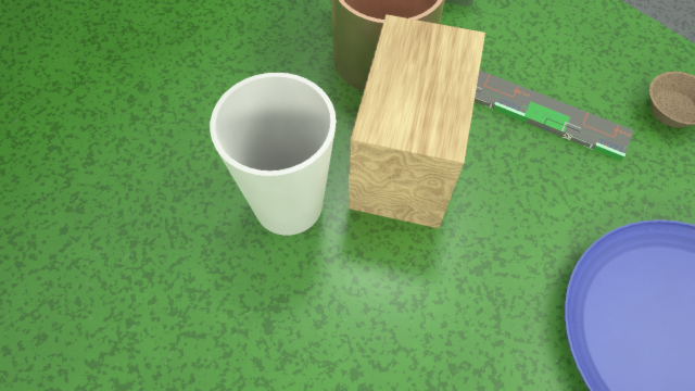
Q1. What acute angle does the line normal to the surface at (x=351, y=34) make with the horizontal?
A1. 0°

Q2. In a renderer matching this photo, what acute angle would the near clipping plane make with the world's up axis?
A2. 62°

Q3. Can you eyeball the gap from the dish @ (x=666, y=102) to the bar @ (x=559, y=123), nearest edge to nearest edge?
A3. 0.024 m

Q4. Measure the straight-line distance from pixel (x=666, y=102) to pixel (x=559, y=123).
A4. 0.095 m

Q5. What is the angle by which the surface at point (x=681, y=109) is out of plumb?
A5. 90°

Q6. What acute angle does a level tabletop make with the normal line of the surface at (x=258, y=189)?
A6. 6°

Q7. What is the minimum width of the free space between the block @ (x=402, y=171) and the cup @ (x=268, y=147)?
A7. 0.010 m

